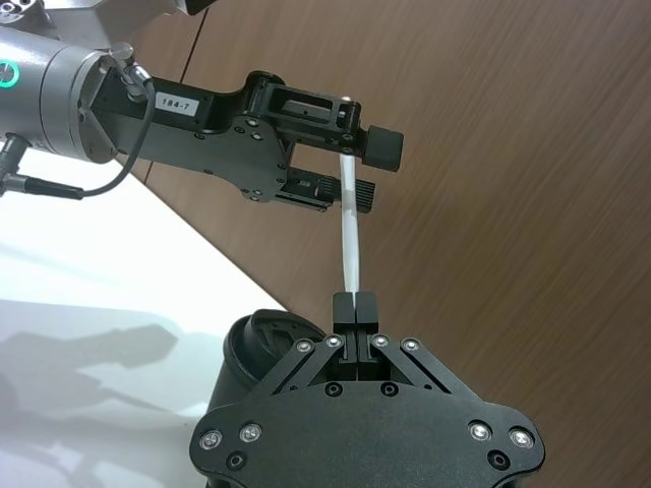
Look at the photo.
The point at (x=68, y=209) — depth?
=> Roughly 51.3 centimeters from the viewpoint.
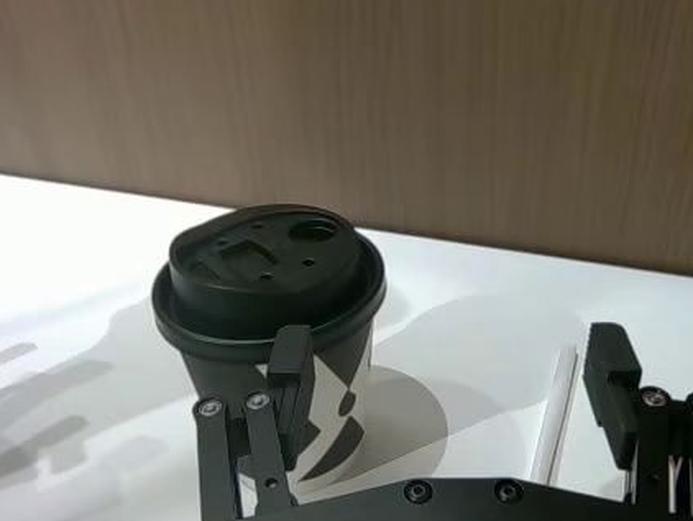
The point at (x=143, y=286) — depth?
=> Roughly 43.6 centimeters from the viewpoint.
